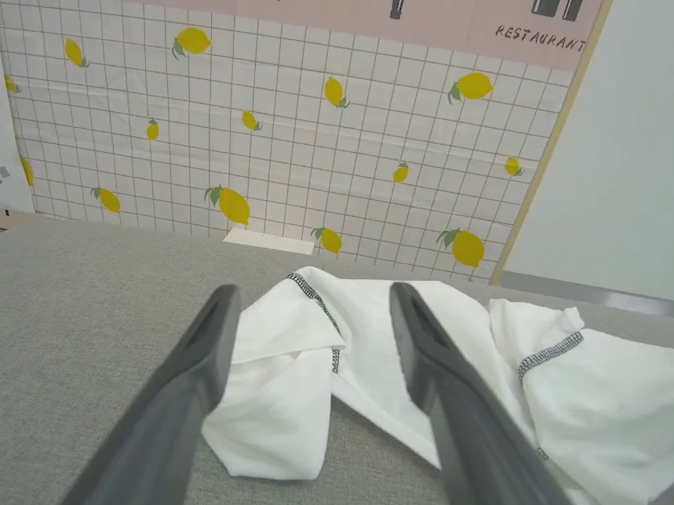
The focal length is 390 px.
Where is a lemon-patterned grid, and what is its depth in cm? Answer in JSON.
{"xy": [307, 151], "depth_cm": 90.4}
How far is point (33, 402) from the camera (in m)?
0.248
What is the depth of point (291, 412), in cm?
22.4
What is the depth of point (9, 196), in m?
1.084
